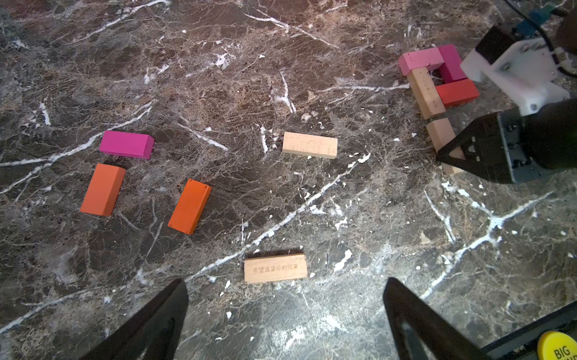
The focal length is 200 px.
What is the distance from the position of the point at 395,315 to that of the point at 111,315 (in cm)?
30.9

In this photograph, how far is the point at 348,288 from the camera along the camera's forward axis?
0.251 m

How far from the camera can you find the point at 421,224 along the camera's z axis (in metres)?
0.270

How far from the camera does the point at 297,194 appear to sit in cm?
27.6

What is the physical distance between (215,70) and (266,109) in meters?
0.102

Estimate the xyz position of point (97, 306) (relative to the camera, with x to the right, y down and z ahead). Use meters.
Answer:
(-0.221, 0.147, 0.240)

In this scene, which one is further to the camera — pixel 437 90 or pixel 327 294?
pixel 437 90

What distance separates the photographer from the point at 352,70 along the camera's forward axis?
1.067ft

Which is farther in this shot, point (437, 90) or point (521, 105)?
point (437, 90)

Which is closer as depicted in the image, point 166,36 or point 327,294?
point 327,294

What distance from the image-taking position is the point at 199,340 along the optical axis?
0.768 feet

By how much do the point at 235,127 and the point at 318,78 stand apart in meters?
0.148

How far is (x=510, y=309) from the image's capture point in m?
0.249

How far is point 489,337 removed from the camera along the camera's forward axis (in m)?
0.241

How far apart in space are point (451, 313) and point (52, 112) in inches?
23.56

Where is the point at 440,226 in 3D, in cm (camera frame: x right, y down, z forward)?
(21.1, 6.5, 27.0)

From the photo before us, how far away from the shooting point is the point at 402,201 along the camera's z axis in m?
0.277
